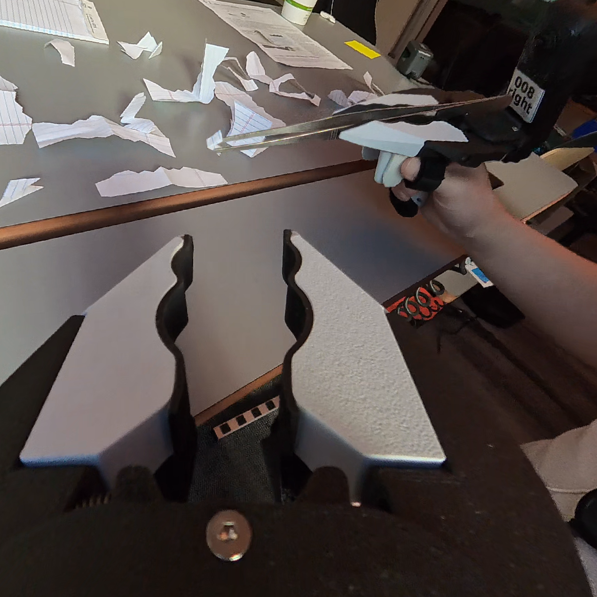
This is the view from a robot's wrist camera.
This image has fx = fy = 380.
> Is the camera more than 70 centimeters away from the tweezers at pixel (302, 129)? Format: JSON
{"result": false}
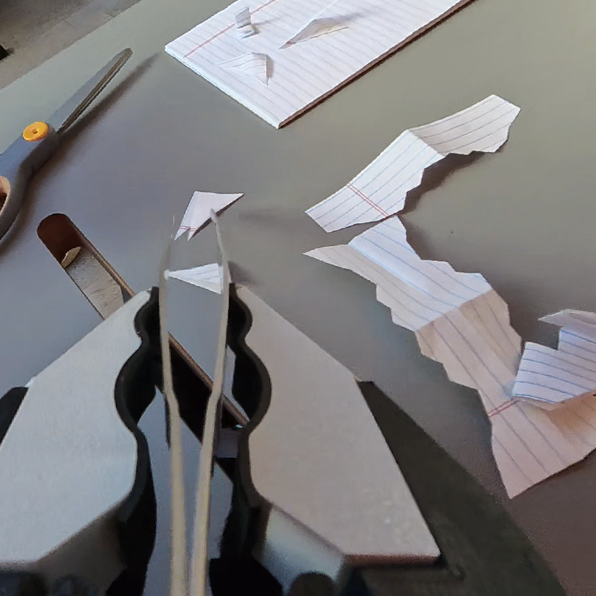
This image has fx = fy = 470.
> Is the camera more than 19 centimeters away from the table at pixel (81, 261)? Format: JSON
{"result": true}
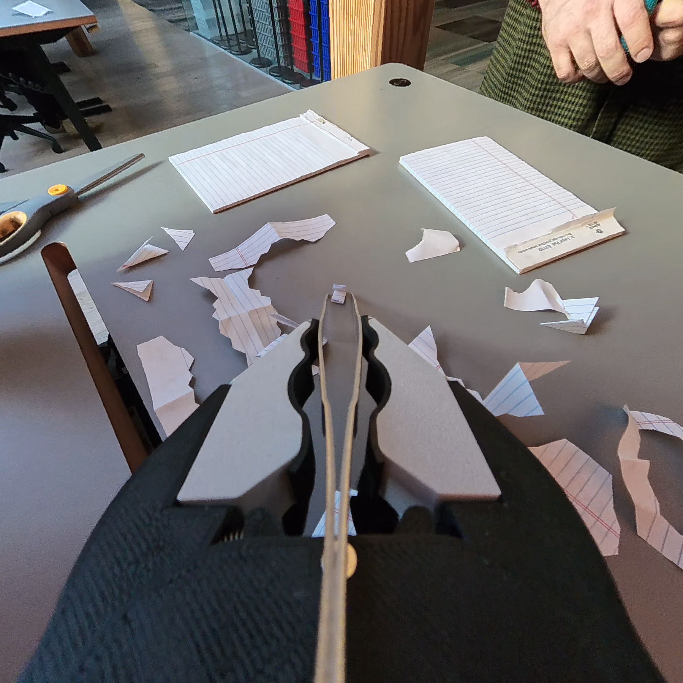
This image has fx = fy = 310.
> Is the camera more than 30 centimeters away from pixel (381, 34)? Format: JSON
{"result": true}
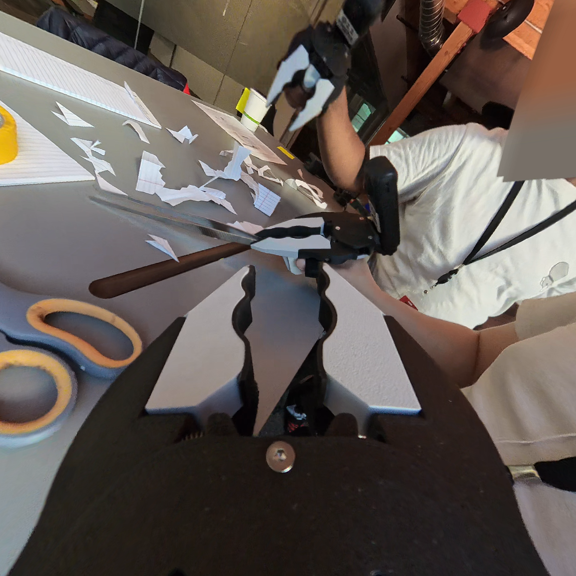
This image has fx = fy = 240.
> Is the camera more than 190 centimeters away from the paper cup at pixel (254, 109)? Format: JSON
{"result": false}
